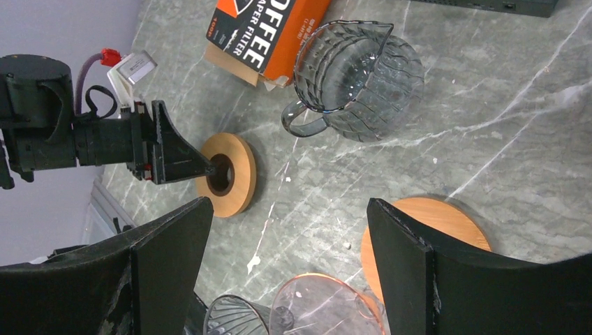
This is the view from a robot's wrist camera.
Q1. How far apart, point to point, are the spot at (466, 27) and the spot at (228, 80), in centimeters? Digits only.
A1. 32.4

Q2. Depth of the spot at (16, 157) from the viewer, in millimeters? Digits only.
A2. 308

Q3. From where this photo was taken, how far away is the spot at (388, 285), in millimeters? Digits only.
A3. 114

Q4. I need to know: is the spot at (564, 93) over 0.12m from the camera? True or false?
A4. true

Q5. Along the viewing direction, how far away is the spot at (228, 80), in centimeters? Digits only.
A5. 46.4

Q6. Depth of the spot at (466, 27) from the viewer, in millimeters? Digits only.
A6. 275

